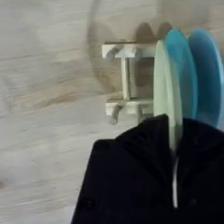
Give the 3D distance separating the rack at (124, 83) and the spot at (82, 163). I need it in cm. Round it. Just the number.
12

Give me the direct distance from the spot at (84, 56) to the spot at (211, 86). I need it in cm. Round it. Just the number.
17

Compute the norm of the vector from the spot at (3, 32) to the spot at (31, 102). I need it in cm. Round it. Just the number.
8

